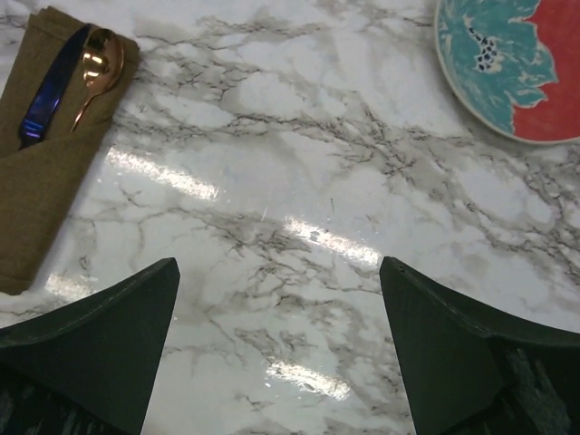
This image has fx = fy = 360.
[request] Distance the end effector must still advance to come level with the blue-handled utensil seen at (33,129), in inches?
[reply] roughly 6.8 inches
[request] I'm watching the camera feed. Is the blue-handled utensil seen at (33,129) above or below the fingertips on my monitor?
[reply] above
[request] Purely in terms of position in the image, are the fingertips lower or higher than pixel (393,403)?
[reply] higher
